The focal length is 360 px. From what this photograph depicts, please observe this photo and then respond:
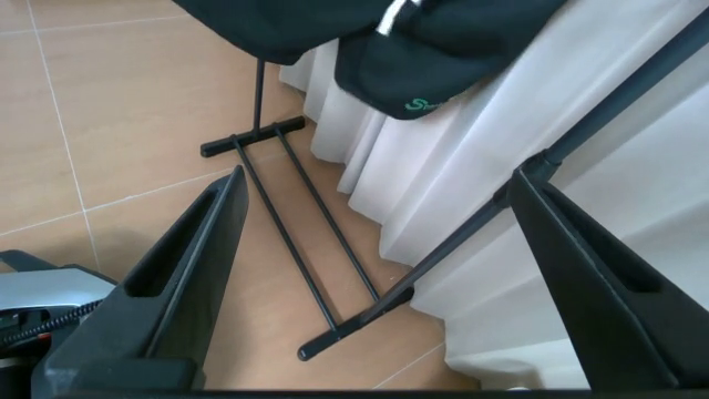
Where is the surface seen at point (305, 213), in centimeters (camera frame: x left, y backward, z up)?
(15.6, -117.0, -3.5)

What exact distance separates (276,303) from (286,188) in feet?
1.24

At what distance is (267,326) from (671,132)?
3.072 ft

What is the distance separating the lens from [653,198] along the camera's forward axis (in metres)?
0.52

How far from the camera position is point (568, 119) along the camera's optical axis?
548 millimetres

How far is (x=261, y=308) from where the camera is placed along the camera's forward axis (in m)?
1.00

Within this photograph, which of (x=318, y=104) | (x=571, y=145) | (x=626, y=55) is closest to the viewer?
(x=571, y=145)

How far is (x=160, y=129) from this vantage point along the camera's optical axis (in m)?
1.17

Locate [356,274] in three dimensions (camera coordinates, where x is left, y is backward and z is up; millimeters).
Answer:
(-9, -1112, -222)

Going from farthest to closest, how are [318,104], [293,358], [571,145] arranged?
[318,104] → [293,358] → [571,145]

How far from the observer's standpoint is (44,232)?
936mm

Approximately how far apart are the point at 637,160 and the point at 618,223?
111 millimetres

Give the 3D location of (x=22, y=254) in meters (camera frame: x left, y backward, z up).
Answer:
(0.669, -0.714, -0.104)

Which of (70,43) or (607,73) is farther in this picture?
(70,43)

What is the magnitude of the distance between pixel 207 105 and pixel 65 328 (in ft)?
2.74

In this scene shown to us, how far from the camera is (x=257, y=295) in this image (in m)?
1.01

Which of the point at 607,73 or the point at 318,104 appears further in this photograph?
the point at 318,104

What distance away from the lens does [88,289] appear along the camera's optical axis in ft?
2.30

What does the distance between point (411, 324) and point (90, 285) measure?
2.683ft

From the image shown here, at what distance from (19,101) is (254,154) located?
2.365 feet

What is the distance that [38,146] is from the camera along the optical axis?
1036 mm

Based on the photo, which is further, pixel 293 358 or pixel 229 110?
pixel 229 110

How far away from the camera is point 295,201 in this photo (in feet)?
3.89
